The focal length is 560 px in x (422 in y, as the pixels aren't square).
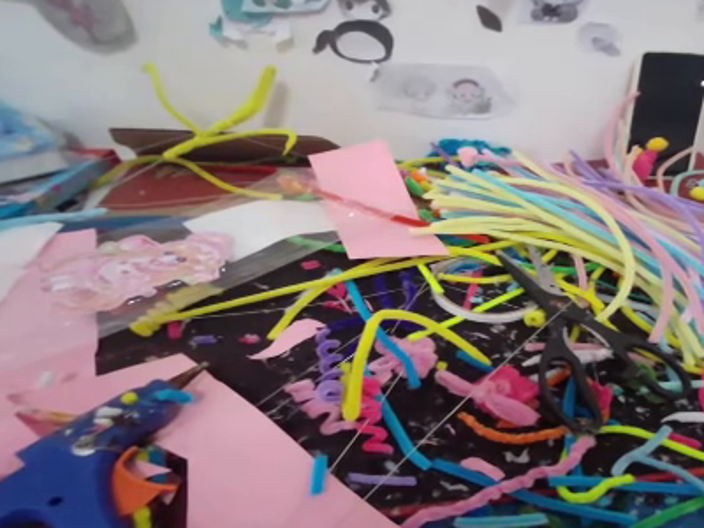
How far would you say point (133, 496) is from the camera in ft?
0.925

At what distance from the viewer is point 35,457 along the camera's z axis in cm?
29.1

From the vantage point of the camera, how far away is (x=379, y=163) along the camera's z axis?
1.729 feet

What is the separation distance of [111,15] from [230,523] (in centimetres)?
53.4

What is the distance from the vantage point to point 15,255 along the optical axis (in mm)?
458

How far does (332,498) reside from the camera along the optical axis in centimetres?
27.6

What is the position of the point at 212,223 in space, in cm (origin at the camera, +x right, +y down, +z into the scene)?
(-10.1, -4.1, 48.4)

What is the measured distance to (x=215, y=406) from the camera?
0.326m

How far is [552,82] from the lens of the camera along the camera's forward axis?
55.7 cm

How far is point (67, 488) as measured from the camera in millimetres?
274

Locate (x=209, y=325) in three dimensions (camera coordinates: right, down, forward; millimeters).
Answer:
(-89, 56, 406)

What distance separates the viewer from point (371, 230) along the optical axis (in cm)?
44.7

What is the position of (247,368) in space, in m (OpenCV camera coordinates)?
(-0.059, 0.087, 0.368)
